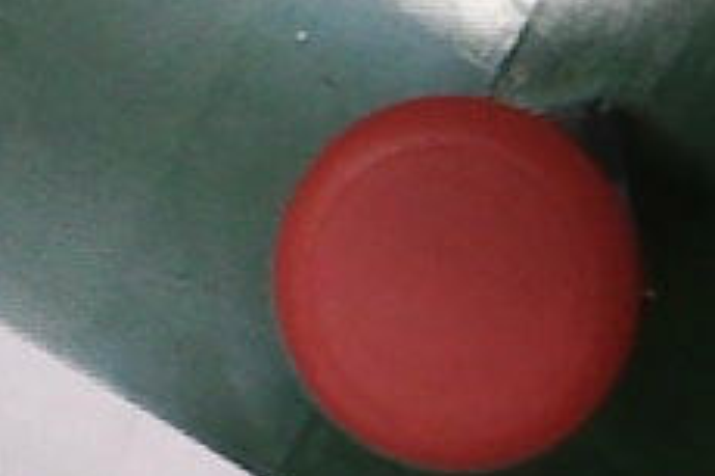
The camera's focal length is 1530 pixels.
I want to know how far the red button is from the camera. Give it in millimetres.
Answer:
around 120 millimeters
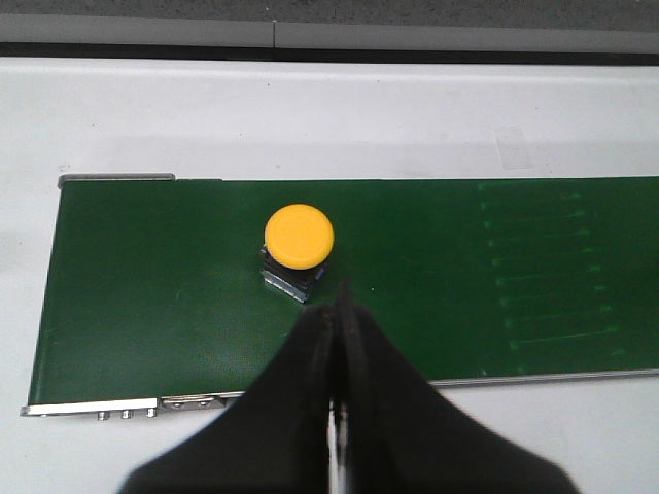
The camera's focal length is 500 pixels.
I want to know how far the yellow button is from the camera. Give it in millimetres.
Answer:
around 293 millimeters
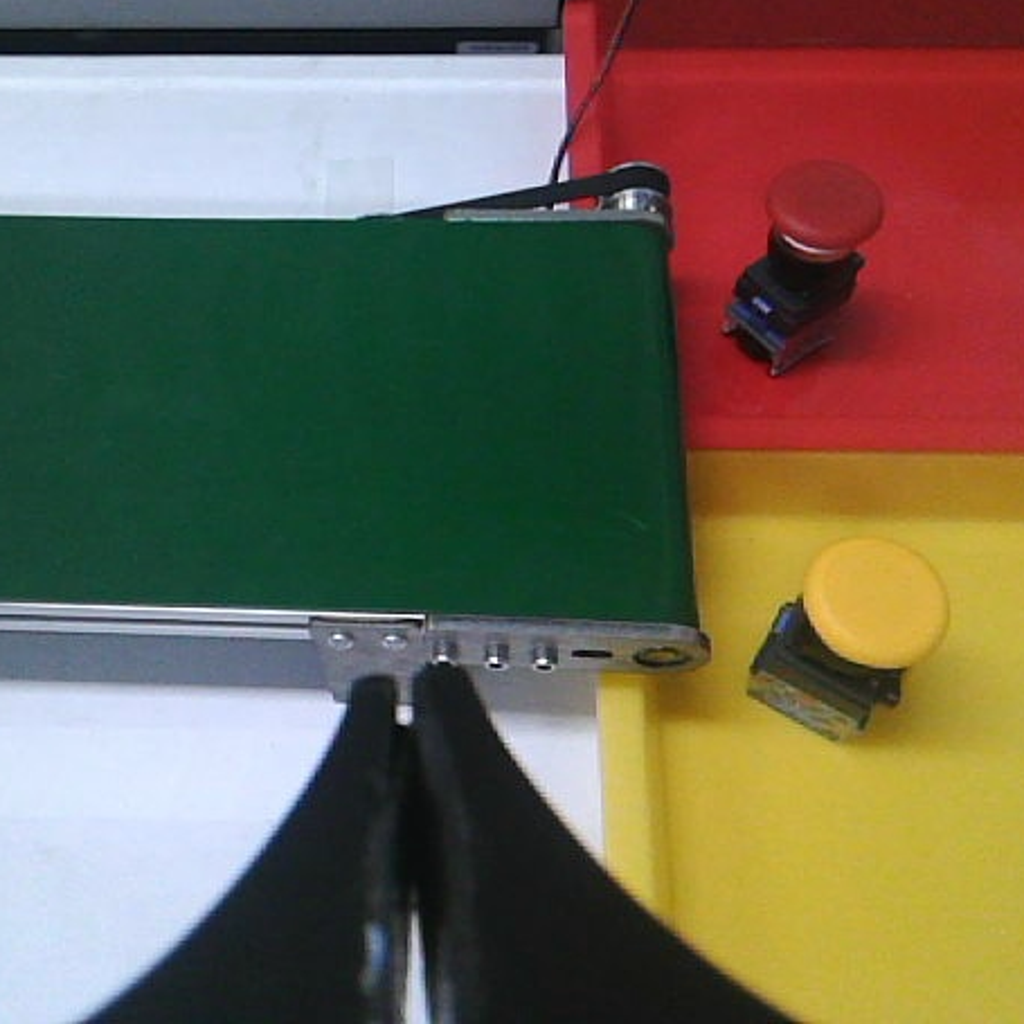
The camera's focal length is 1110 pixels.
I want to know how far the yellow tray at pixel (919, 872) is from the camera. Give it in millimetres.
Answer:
around 338 millimeters
